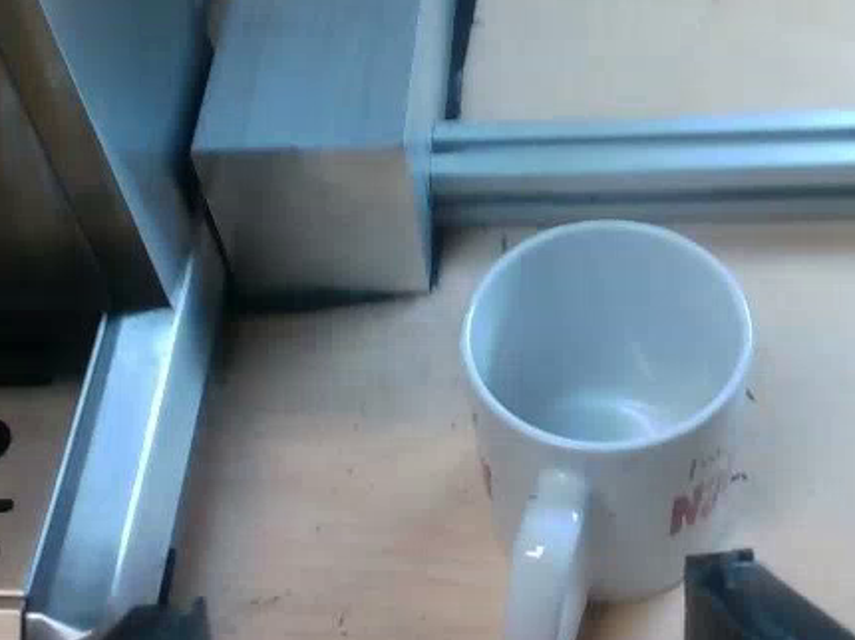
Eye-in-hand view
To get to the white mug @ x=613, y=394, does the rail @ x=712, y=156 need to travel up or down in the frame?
down
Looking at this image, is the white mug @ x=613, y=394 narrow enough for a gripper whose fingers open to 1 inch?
no
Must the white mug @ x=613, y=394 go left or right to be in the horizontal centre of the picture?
left
